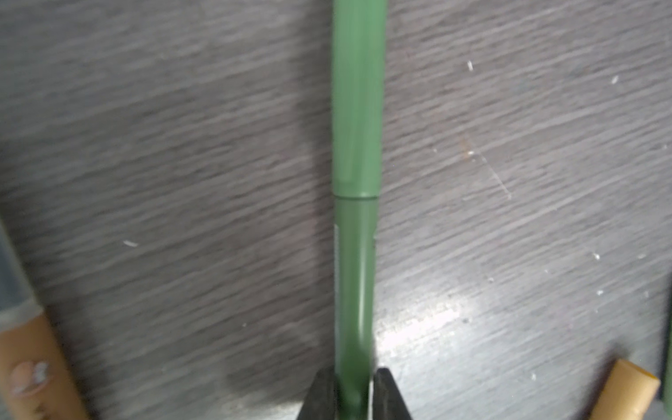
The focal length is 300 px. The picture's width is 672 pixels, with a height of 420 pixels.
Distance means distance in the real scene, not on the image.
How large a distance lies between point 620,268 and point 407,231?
0.293ft

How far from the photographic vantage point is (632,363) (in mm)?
110

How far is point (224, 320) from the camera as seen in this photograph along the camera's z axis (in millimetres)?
88

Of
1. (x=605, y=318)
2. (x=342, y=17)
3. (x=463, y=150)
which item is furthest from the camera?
(x=605, y=318)

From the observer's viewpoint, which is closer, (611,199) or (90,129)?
(90,129)

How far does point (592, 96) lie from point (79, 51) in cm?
14.6

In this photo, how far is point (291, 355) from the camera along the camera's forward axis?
93 millimetres

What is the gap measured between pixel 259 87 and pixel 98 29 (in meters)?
0.037

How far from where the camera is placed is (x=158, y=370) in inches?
3.44

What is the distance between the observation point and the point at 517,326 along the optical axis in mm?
105

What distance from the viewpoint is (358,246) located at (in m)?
0.077

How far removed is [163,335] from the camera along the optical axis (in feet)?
0.282

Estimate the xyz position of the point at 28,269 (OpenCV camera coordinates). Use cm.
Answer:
(-7.7, 1.4, 7.8)

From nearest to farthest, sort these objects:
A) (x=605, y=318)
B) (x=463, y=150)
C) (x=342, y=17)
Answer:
1. (x=342, y=17)
2. (x=463, y=150)
3. (x=605, y=318)

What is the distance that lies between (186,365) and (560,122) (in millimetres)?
136

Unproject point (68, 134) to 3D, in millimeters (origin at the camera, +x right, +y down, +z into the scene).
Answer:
(-64, -17, 75)

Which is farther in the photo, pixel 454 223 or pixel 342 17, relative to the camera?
pixel 454 223

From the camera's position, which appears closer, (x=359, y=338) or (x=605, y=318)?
(x=359, y=338)

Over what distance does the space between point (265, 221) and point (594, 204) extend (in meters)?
0.114

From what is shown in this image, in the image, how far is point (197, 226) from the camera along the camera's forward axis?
8.3cm

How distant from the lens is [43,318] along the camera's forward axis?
0.253 ft

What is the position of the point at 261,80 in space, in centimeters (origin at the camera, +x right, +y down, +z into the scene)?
(-1.9, -3.1, 7.9)

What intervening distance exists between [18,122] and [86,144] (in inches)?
0.54
